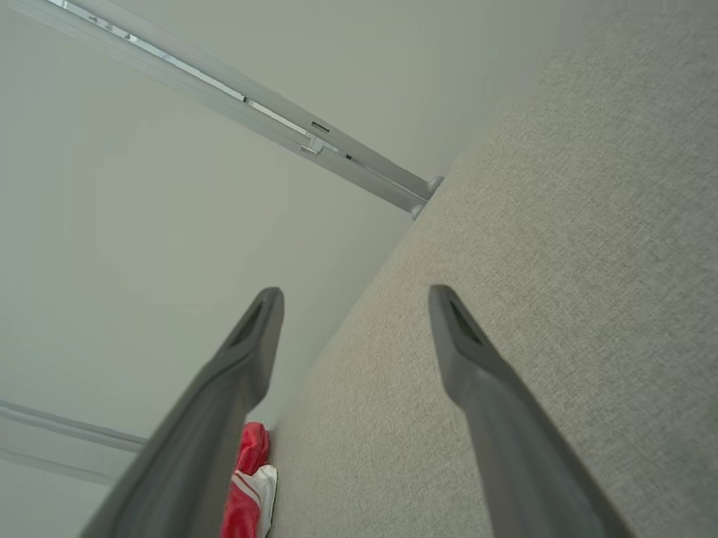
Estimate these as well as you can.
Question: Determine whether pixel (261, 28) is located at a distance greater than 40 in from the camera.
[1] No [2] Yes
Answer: 1

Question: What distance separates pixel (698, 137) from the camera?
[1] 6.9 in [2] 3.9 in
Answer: 1

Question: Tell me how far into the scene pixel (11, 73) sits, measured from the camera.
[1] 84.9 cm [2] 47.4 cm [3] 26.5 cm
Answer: 2

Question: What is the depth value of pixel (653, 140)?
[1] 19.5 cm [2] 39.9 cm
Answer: 1

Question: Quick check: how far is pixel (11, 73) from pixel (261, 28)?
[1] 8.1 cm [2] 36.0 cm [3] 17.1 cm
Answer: 2

